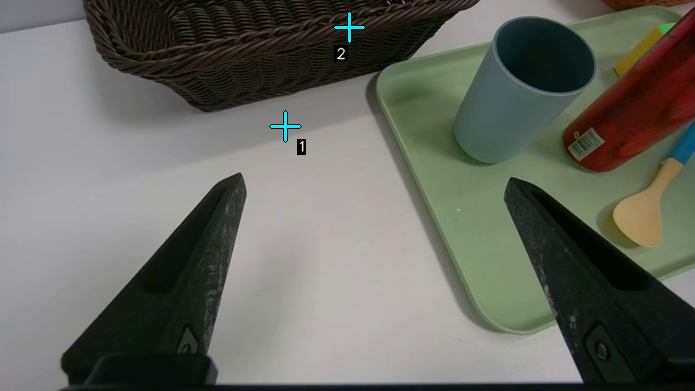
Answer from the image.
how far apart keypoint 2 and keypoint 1 approx. 11.3 cm
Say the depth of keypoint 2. approx. 25.0 cm
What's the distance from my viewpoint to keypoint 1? approx. 32.8 cm
